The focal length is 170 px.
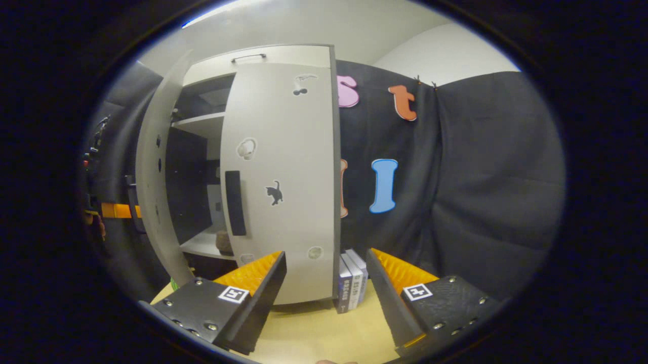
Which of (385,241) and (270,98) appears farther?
(385,241)

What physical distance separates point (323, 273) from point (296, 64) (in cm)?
67.0

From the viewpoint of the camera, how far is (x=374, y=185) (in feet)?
2.53

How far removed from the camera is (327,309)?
479mm

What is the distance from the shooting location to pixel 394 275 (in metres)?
0.09

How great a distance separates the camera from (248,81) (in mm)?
308

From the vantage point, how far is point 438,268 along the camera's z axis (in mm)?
749

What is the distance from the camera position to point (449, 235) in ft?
2.26

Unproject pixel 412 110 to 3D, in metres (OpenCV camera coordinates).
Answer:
(0.522, -0.497, 0.763)

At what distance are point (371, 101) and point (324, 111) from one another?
1.731ft

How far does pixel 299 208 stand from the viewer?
0.36 meters

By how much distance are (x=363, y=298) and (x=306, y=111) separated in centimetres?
81.1

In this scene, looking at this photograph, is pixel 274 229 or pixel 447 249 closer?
pixel 274 229

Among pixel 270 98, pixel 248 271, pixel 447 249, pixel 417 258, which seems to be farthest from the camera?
pixel 417 258

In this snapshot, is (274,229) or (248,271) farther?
(274,229)

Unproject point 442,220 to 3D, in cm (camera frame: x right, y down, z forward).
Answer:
(69.8, 23.4, 75.6)

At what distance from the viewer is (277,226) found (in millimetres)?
352

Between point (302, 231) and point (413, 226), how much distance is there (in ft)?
2.57

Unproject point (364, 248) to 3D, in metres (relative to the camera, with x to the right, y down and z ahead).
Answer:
(0.227, 0.393, 0.815)

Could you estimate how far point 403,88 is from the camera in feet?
2.46

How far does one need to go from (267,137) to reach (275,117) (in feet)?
0.19

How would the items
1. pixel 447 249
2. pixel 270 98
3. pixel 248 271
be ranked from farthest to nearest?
1. pixel 447 249
2. pixel 270 98
3. pixel 248 271

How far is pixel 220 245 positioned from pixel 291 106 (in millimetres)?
466
